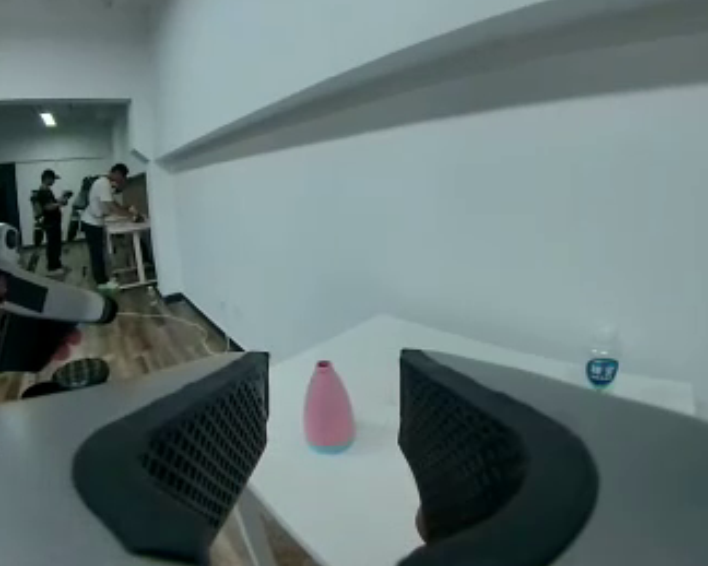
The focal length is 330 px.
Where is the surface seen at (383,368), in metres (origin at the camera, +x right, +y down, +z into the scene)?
(0.068, 0.198, 0.788)

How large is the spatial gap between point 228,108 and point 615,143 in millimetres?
1511

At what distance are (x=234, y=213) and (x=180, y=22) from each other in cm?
152.0

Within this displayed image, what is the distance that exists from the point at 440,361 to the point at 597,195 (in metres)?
0.708

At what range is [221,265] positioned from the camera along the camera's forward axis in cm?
223.7

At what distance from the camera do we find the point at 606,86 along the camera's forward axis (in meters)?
0.507

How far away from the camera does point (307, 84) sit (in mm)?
911

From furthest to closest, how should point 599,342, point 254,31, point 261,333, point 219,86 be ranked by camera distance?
point 261,333 → point 219,86 → point 254,31 → point 599,342

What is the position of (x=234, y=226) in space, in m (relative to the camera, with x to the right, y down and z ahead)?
(-0.735, -0.331, 1.945)

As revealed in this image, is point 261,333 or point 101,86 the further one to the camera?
point 101,86

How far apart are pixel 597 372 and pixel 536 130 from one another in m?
0.508

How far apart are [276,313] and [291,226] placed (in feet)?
1.727

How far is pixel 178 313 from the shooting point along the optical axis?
3.102 m

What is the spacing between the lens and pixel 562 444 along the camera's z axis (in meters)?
0.066

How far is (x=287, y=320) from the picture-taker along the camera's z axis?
1673mm

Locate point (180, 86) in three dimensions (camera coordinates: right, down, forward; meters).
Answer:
(-1.231, -1.330, 1.853)

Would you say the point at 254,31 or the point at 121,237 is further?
the point at 121,237

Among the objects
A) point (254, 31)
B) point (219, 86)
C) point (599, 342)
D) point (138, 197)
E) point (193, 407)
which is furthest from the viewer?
point (138, 197)

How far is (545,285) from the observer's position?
73.3cm

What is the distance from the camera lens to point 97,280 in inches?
139.62

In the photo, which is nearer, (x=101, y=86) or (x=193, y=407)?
(x=193, y=407)

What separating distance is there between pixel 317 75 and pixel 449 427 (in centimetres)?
102.5

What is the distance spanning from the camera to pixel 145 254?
3.861m
